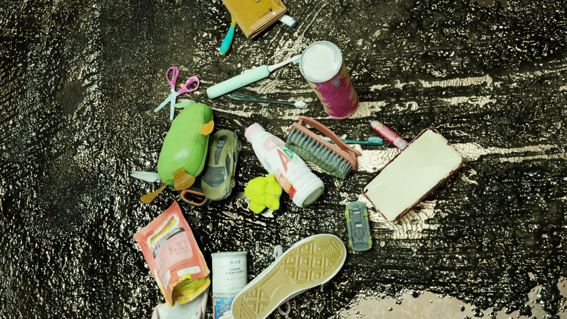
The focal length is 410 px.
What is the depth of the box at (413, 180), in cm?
71.0
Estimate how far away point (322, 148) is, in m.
0.75
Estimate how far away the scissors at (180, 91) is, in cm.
94.3
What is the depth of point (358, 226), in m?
0.74
